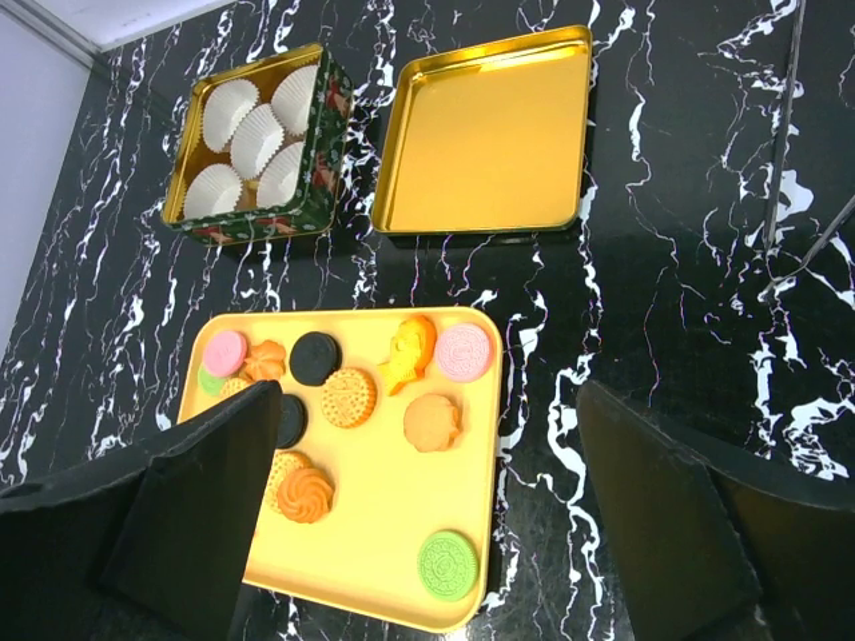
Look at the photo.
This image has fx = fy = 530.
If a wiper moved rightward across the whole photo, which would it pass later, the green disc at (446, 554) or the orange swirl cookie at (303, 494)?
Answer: the green disc
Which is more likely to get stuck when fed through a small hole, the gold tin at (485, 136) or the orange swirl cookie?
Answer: the gold tin
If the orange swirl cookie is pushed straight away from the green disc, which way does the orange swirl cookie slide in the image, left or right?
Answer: left
